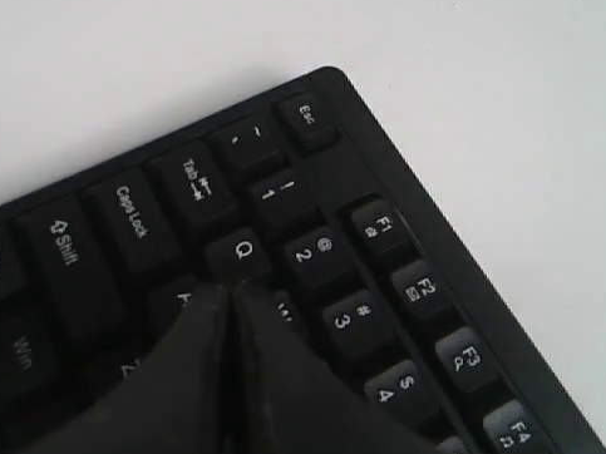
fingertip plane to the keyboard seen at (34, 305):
3.5 centimeters
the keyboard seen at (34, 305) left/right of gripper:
Left
